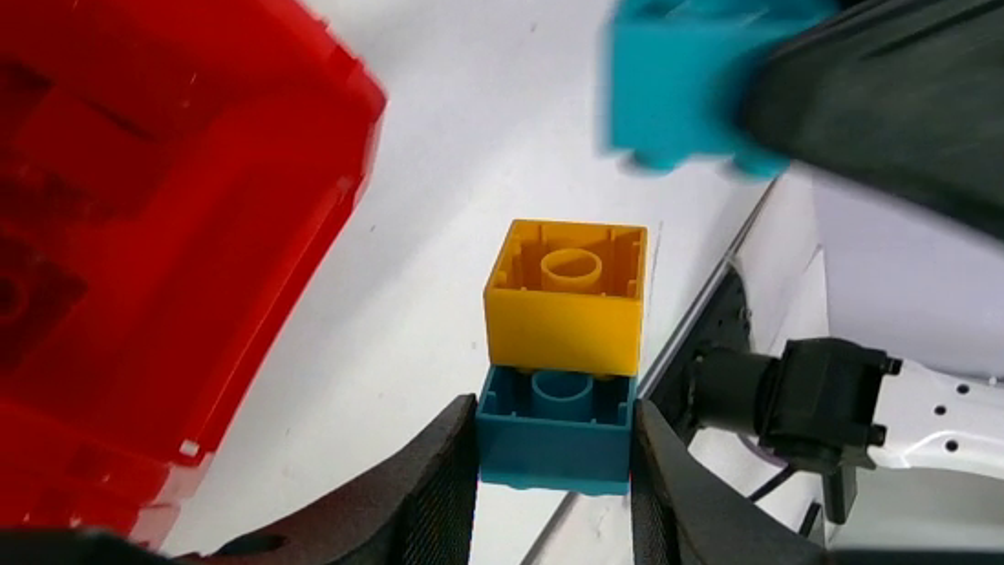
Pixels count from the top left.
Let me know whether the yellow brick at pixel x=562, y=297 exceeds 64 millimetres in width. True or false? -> False.
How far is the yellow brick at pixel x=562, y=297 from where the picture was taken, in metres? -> Approximately 0.136 metres.
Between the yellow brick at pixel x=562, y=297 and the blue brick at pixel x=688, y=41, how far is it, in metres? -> Approximately 0.056 metres.
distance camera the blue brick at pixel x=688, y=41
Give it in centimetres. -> Approximately 9.5 centimetres.
